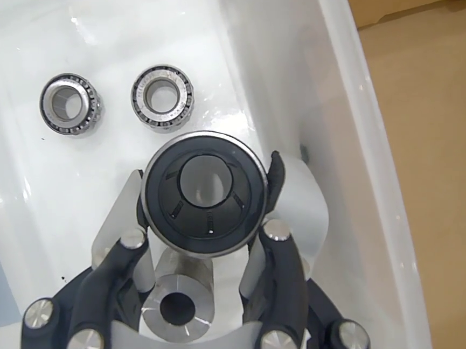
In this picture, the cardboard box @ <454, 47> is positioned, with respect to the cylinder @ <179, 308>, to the right.
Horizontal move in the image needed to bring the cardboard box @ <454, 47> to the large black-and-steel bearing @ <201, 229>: left.
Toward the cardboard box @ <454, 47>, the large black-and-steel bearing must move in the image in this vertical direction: up.
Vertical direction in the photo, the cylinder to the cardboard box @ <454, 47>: up.
